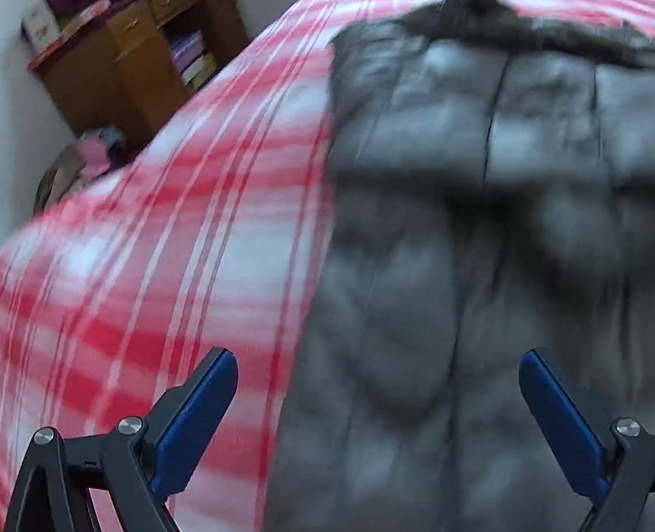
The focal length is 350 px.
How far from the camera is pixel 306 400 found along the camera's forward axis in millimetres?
113

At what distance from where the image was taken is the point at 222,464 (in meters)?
0.123

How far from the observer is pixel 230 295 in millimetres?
169

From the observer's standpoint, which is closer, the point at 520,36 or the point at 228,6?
the point at 520,36

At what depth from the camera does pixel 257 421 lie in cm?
13.1

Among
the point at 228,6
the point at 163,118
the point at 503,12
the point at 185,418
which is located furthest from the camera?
the point at 228,6

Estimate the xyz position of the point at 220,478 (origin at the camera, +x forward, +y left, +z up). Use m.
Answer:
(0.119, 0.045, -0.085)

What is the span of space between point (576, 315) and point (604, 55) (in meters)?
0.224

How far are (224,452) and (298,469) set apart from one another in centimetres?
4.3

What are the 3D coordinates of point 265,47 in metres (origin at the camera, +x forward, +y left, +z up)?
(0.395, 0.090, 0.281)

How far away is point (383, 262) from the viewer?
0.132 meters

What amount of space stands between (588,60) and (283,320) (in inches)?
10.33

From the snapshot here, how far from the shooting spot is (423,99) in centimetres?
16.1

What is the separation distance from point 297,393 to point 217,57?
187.4 centimetres

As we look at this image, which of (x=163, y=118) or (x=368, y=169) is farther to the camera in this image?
(x=163, y=118)

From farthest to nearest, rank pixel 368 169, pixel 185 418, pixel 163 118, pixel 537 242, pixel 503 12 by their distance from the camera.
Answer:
1. pixel 163 118
2. pixel 503 12
3. pixel 368 169
4. pixel 537 242
5. pixel 185 418

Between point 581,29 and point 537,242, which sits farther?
point 581,29

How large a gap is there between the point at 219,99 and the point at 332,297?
0.929ft

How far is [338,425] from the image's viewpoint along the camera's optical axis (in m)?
0.108

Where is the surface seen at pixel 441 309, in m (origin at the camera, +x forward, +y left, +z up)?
(0.116, -0.039, -0.015)

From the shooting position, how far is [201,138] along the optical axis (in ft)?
0.895

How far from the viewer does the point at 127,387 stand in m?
0.150

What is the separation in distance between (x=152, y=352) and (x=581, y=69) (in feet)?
1.016
